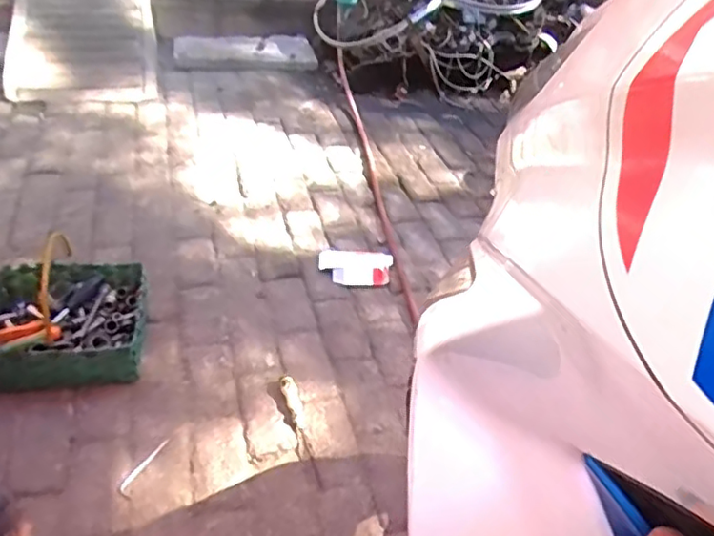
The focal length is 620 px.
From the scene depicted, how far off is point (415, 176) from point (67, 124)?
4.410ft

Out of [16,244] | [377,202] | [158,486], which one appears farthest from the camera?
[377,202]

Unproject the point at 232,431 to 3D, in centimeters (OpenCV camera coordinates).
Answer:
(-23.7, 31.1, 117.6)

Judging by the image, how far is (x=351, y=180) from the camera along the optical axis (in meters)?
2.013

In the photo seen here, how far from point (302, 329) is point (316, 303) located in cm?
9.4

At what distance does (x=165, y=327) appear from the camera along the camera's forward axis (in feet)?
4.550

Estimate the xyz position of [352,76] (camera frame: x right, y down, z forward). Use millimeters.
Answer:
(-21, -831, 2691)

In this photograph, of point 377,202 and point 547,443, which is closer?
point 547,443

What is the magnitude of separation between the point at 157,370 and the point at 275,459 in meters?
0.322

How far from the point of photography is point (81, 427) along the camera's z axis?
114.6 centimetres

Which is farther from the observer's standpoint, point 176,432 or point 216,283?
point 216,283

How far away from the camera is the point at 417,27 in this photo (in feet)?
8.683

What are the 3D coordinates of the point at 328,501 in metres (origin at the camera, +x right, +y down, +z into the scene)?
(-0.050, 0.409, 1.085)

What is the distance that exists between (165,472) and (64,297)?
0.458 metres

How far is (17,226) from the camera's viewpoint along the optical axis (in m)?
1.604

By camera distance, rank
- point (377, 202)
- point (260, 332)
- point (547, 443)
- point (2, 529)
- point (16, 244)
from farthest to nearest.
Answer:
point (377, 202)
point (16, 244)
point (260, 332)
point (2, 529)
point (547, 443)

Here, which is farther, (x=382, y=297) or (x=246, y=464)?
(x=382, y=297)

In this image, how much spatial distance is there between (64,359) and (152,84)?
1.601 m

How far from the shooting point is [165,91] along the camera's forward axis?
2.476 meters

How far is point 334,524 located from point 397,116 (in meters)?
1.853

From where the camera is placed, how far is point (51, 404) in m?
1.184

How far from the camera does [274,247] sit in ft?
5.505

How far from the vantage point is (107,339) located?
1228 mm
